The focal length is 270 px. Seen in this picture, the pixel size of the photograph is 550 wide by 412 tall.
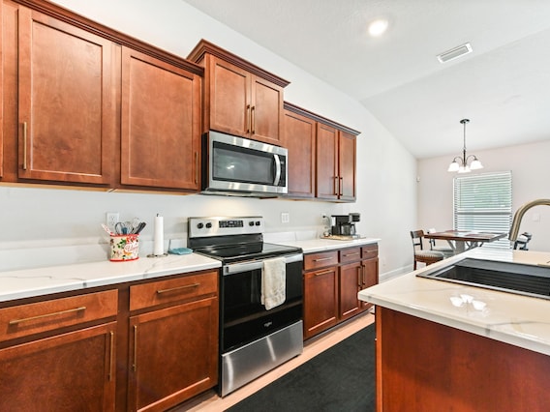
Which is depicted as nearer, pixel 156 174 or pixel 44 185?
pixel 44 185

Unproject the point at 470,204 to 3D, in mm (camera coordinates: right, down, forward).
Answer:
(3753, -27, 4911)

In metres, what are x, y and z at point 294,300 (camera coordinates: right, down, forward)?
(0.17, 0.78, 2.20)

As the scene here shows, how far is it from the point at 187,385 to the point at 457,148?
5.56m

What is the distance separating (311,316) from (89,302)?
1708mm

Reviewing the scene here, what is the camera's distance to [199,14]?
2341 mm

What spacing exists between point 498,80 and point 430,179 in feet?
8.18

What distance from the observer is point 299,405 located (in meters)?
1.67

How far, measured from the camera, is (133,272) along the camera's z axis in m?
1.45

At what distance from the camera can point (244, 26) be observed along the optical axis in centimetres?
252

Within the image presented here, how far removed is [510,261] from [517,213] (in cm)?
46

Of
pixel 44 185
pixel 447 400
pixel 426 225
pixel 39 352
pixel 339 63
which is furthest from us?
pixel 426 225

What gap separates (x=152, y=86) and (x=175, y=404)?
77.0 inches

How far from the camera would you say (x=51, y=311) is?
1.21 m

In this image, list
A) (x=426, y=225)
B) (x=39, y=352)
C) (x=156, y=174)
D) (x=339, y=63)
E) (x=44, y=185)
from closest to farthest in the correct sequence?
(x=39, y=352) < (x=44, y=185) < (x=156, y=174) < (x=339, y=63) < (x=426, y=225)

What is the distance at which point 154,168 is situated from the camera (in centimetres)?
177

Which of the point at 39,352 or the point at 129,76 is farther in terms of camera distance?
the point at 129,76

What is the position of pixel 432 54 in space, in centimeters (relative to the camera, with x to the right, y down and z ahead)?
(174, -167, 284)

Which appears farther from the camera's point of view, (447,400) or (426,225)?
(426,225)

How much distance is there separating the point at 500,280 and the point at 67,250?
245 centimetres

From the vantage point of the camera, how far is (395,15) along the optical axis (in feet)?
7.58

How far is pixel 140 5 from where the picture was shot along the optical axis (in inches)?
80.7

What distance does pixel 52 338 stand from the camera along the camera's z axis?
1.22m
